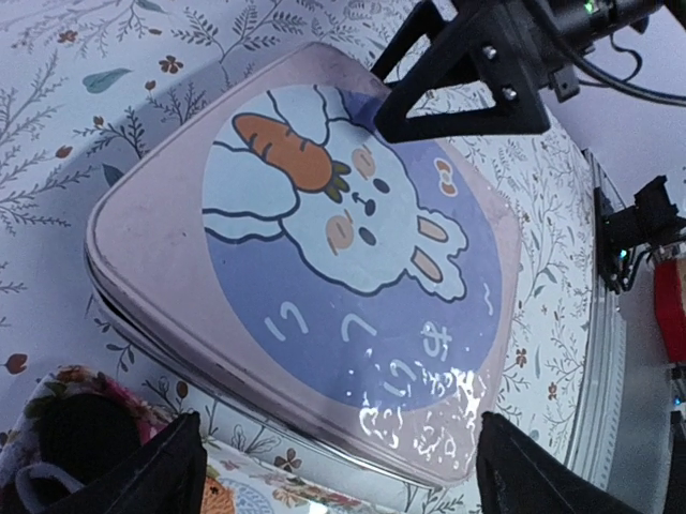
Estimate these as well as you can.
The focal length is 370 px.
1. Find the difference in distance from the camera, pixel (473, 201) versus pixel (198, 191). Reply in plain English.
Measured from the camera, pixel (473, 201) sits behind pixel (198, 191) by 0.088 meters.
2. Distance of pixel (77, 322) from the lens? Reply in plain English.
The camera is separated from pixel (77, 322) by 0.136 meters.
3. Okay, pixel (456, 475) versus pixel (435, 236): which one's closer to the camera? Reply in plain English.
Between pixel (456, 475) and pixel (435, 236), the lens is nearest to pixel (456, 475).
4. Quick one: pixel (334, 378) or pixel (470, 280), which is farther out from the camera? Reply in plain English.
Given pixel (470, 280) and pixel (334, 378), the farther one from the lens is pixel (470, 280).
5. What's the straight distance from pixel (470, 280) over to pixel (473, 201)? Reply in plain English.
The real-world distance between pixel (470, 280) and pixel (473, 201) is approximately 0.054 meters.
